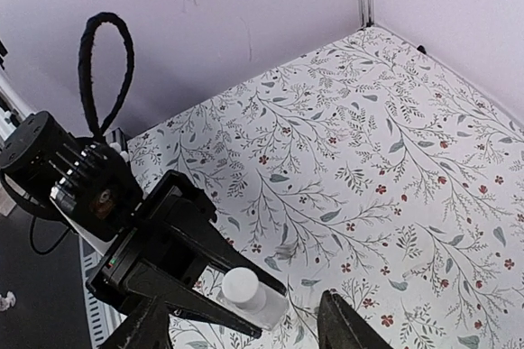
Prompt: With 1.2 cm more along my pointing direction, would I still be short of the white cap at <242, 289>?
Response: yep

